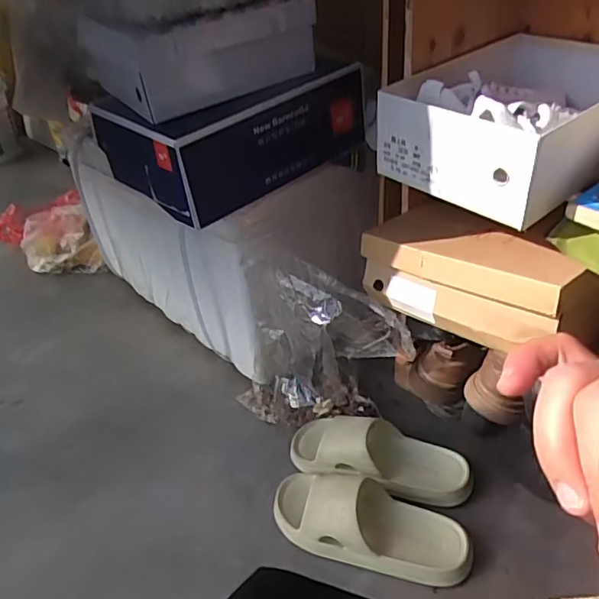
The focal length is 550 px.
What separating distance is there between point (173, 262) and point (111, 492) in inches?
15.42

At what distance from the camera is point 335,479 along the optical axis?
0.734m

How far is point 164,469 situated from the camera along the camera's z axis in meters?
0.811

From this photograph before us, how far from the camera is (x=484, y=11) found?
0.673 meters

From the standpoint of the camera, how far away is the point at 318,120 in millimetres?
741

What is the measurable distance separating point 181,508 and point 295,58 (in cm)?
62.3

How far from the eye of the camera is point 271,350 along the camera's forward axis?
83.4 cm

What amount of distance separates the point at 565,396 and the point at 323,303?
0.522 metres

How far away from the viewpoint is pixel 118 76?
67.5 centimetres

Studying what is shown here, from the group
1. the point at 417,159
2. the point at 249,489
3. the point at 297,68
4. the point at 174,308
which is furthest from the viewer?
the point at 174,308

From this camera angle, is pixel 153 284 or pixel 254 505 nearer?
pixel 254 505

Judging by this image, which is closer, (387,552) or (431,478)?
(387,552)

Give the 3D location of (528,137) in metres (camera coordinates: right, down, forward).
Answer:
(0.209, -0.148, 0.503)

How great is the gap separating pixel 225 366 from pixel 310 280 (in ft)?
1.033

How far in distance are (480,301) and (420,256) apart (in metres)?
0.084

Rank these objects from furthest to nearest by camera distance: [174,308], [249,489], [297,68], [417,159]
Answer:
1. [174,308]
2. [249,489]
3. [297,68]
4. [417,159]

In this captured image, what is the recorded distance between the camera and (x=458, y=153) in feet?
1.854

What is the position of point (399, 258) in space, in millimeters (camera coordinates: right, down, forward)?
(122, -50, 667)

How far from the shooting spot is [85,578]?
69.8 centimetres

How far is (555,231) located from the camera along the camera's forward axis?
567 millimetres

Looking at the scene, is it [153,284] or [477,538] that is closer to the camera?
[477,538]

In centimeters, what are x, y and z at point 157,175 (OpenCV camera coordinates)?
(-17.4, -15.2, 67.5)

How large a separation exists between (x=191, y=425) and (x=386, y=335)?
35.0 centimetres
